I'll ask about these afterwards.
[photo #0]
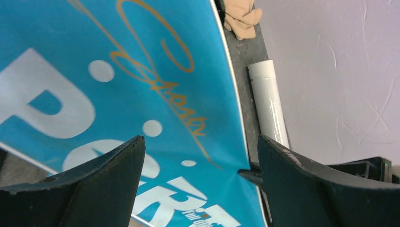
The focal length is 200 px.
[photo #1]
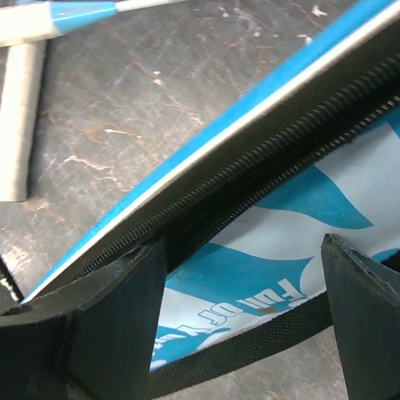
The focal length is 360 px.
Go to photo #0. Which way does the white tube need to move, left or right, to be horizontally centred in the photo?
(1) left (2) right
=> 1
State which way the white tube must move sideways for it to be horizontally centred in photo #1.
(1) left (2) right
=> 2
